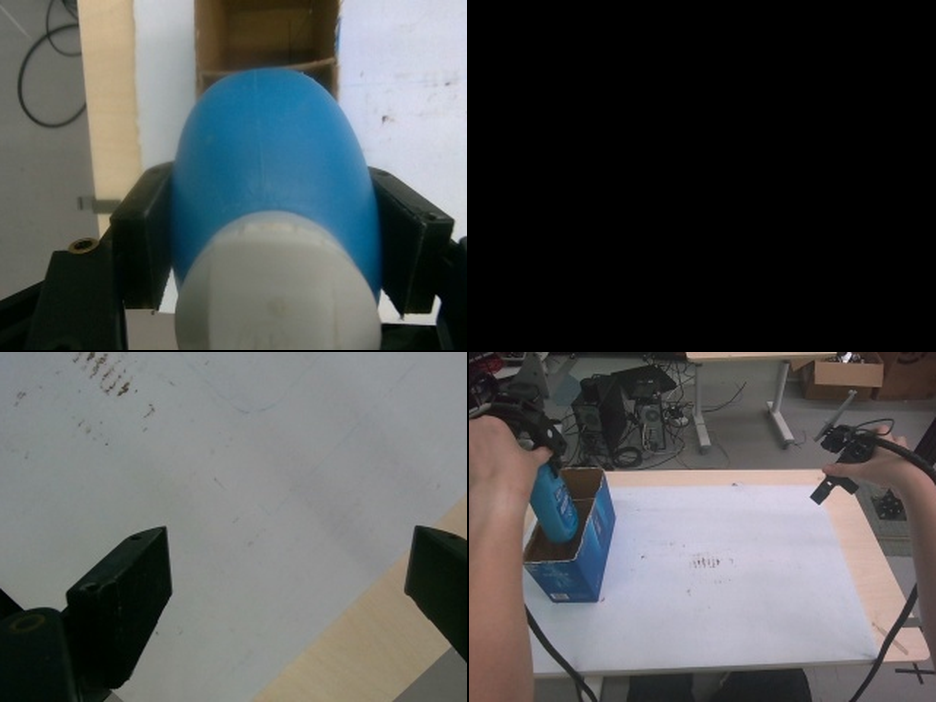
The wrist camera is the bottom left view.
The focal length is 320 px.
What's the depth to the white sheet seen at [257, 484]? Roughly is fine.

~12 inches

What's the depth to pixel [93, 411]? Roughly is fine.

~13 inches

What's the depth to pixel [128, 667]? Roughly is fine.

~3 inches

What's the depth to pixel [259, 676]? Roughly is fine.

~13 inches

